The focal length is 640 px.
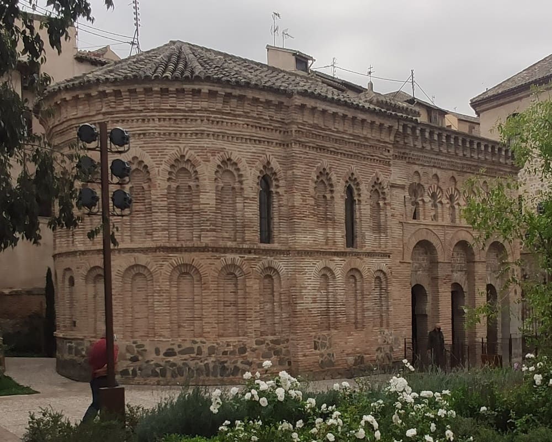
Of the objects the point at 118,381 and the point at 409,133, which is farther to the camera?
the point at 409,133

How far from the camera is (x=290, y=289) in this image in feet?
49.4

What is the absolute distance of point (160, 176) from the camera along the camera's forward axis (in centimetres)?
1403

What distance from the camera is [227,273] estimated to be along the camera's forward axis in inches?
566

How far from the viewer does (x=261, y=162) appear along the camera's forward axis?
14977 mm

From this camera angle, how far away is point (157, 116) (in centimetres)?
1407

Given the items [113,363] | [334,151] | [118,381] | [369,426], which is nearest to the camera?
[369,426]

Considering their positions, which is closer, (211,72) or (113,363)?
(113,363)

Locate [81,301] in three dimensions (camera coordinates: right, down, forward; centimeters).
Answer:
(-452, 187, 1488)

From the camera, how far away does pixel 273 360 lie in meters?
14.8

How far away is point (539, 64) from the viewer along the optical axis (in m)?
29.1

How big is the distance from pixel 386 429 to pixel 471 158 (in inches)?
578

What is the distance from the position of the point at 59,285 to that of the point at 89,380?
2599 mm

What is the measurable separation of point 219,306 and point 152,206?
266cm

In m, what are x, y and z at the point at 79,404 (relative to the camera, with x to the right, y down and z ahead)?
(-3.59, 3.35, 11.68)

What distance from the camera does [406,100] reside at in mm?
27562

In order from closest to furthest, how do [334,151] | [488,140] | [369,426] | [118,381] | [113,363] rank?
[369,426], [113,363], [118,381], [334,151], [488,140]

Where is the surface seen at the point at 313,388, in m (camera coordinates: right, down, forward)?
(0.71, 3.13, 11.95)

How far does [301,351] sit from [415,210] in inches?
241

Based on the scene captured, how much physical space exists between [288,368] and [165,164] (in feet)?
17.9

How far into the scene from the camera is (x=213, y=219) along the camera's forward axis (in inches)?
560

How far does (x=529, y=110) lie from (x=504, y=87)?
61.8 feet

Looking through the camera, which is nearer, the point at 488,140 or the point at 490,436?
the point at 490,436
